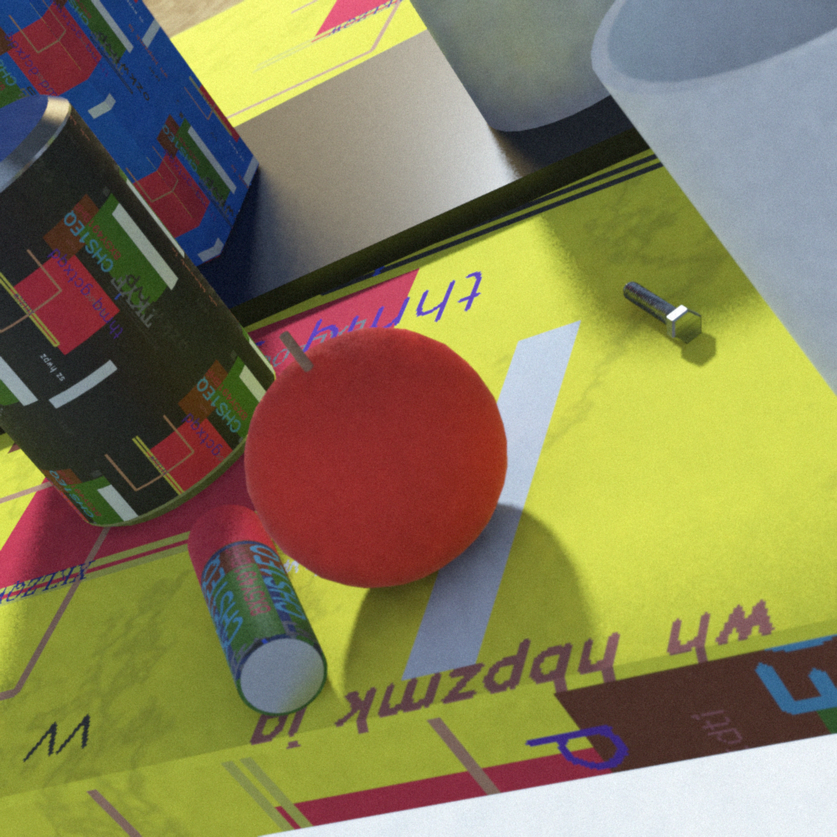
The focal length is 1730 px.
Side to side, the width of the battery at [256, 613] is about 0.02 m.
The camera sees the battery at [256, 613] at a depth of 0.39 m.
The bolt at [672, 316] sits 0.42 m from the camera.
